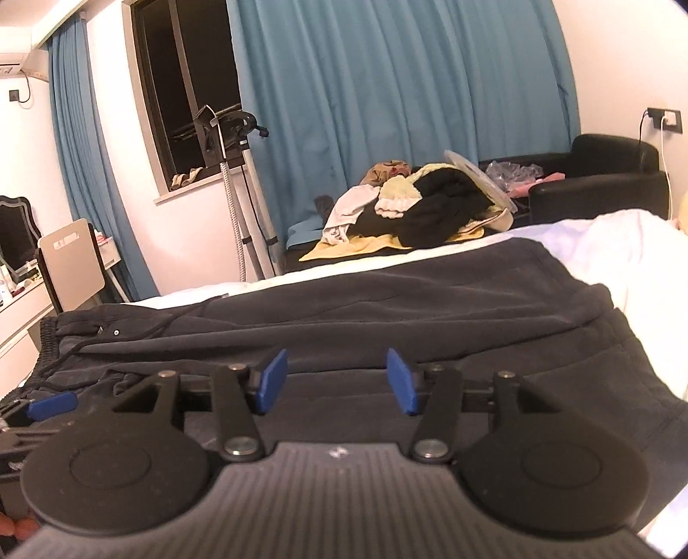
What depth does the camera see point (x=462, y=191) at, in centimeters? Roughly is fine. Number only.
105
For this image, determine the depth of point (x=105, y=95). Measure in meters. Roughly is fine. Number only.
1.35
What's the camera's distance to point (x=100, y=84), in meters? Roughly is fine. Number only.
1.31
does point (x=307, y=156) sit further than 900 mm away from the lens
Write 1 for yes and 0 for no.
1
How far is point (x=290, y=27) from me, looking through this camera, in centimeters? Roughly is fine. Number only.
116
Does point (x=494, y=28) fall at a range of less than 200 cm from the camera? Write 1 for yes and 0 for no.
1
